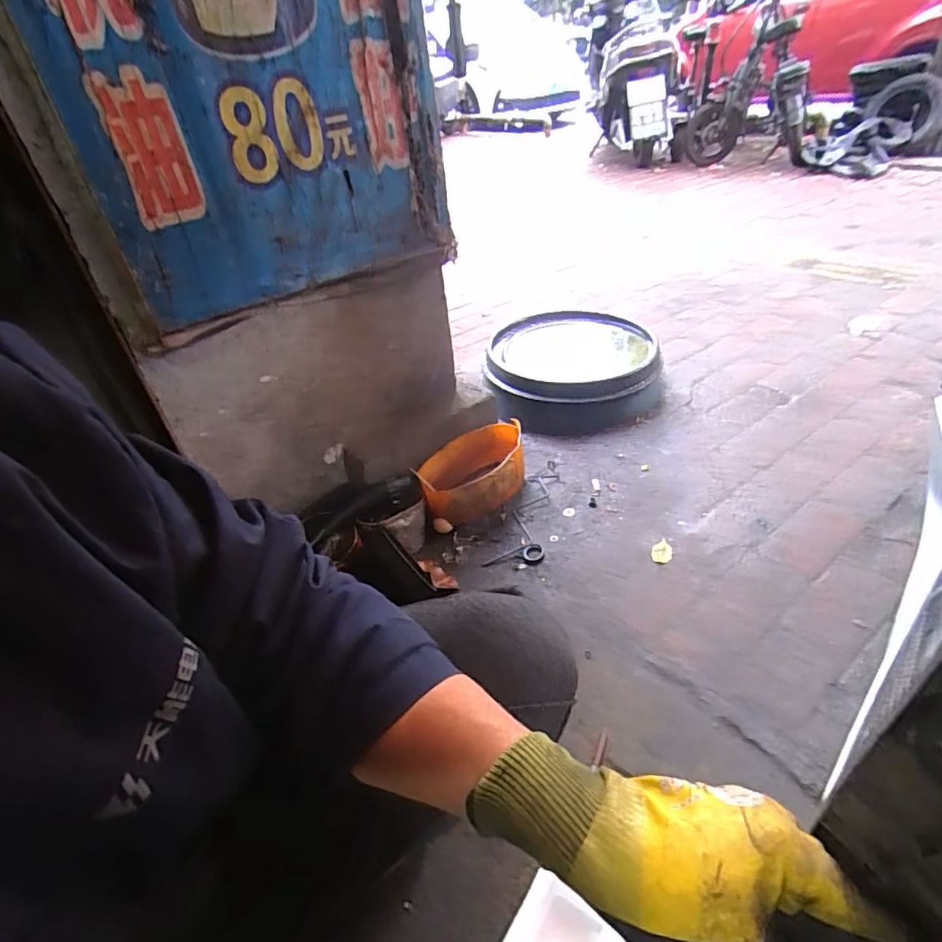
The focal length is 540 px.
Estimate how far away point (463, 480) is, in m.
0.98
